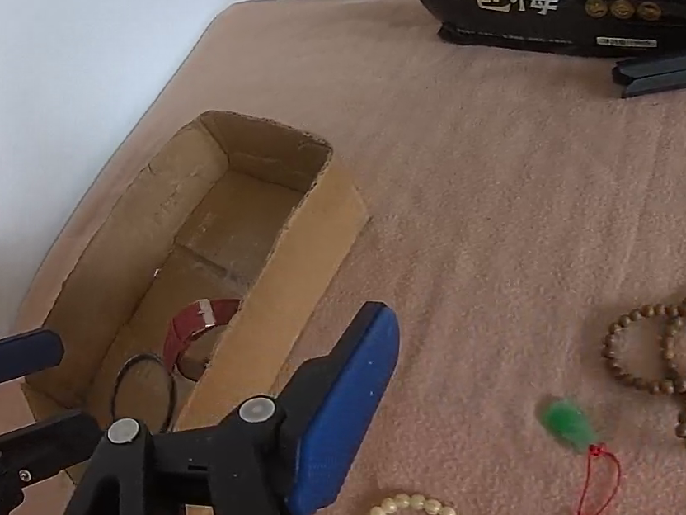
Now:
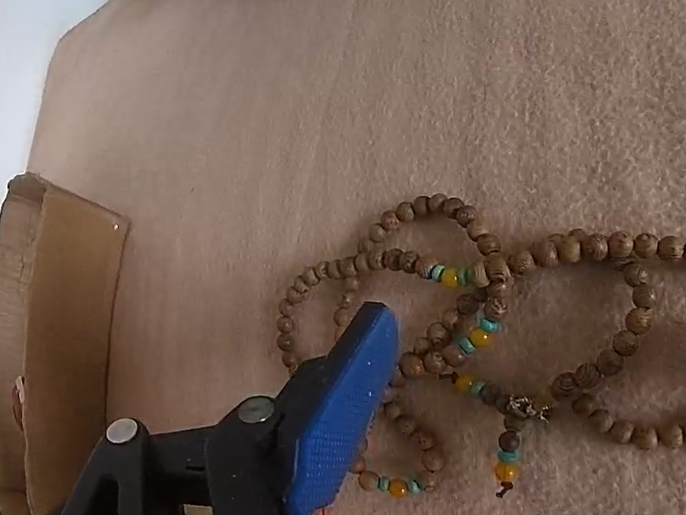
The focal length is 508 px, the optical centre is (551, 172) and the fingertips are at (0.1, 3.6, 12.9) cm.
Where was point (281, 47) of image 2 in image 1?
[588, 145]
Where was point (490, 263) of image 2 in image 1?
out of view
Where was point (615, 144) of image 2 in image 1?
out of view
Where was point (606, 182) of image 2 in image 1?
out of view
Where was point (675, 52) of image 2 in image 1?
out of view
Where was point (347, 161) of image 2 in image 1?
[666, 247]
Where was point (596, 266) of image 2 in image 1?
out of view
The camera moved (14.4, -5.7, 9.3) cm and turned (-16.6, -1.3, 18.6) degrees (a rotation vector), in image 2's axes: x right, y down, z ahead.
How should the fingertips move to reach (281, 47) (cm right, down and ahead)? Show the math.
In image 1: (588, 145)
Lens distortion: too large to triangulate
Depth ~ 22.3 cm
Right of the camera ~ -13.5 cm
Down from the camera ~ -6.3 cm
From the fingertips = (right, down, depth) - fingertips = (-13.5, -6.3, 22.3) - (0.1, 3.6, 12.9) = (-13.6, -9.9, 9.4) cm
Between the fingers? no
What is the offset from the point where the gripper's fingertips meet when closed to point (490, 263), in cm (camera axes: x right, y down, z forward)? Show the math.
In image 1: out of view, so can't triangulate
Depth ~ 13.8 cm
Right of the camera = (x - centre x) * depth / focal length = (490 - 551) * 13.8 / 508 = -1.7 cm
Down from the camera = (y - centre y) * depth / focal length = (263 - 172) * 13.8 / 508 = 2.5 cm
From the fingertips = (right, down, depth) - fingertips = (-1.7, 2.5, 13.8) - (0.1, 3.6, 12.9) = (-1.8, -1.1, 0.9) cm
Between the fingers? maybe
